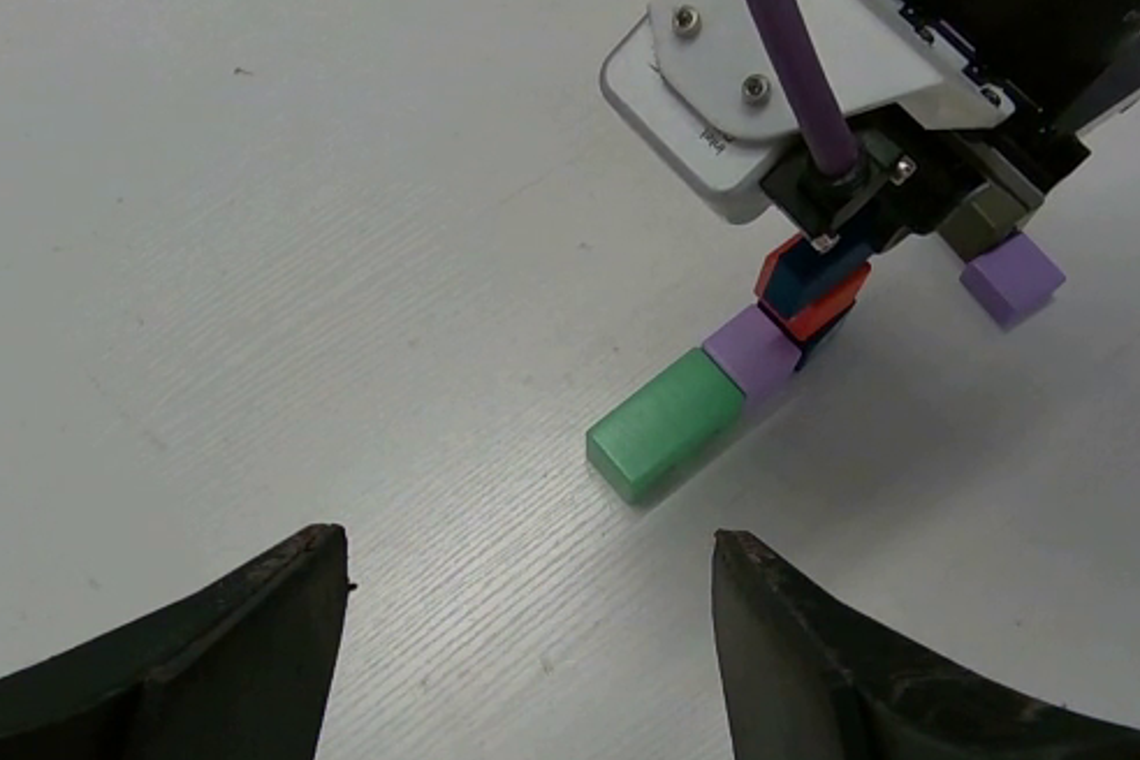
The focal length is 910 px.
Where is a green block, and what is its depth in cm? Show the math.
Location: (691, 402)
Edge pixels: (602, 475), (724, 375)
Span in the image = √((724 - 602)² + (475 - 375)²) = 158 px
Actual span ≈ 6.3 cm
Depth = focal length · actual span / span in the image = 910 · 6.3 / 158 = 36.3 cm
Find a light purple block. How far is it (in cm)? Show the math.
Location: (1016, 276)
Edge pixels: (981, 305), (1040, 253)
Span in the image = √((1040 - 981)² + (305 - 253)²) = 79 px
Actual span ≈ 3.2 cm
Depth = focal length · actual span / span in the image = 910 · 3.2 / 79 = 36.9 cm
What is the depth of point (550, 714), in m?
0.356
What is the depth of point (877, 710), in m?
0.075
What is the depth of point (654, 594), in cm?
36.9
